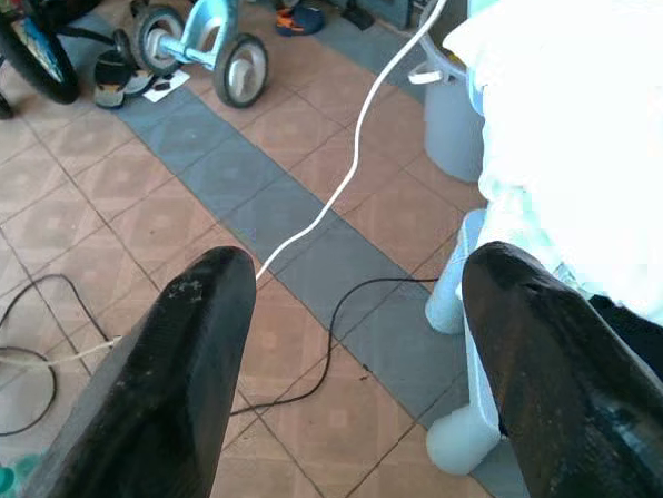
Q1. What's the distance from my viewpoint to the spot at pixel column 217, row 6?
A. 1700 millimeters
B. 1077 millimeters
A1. B

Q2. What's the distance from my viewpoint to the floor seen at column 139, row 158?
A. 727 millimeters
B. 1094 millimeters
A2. B

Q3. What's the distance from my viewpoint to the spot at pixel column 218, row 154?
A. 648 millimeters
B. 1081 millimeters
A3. B

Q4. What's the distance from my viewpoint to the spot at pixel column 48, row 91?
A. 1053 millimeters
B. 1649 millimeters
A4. A

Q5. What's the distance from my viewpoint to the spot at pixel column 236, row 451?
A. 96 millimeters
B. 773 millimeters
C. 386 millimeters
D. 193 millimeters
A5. B

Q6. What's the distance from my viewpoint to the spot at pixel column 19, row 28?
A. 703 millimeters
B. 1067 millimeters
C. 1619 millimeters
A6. B

